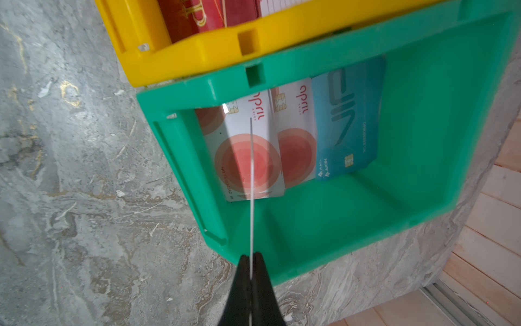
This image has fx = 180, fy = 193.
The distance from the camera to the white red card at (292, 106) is 14.0 cm.
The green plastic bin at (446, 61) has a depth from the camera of 9.9 cm.
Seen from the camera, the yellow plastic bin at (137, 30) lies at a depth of 8.0 cm.
